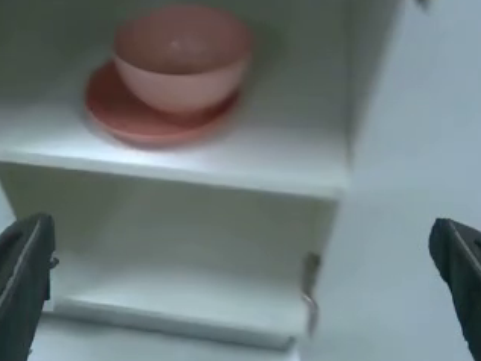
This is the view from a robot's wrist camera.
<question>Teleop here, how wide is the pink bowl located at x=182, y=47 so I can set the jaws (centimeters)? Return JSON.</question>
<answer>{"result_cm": 14.8}</answer>
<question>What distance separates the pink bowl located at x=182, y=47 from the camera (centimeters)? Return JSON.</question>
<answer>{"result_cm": 56.1}</answer>
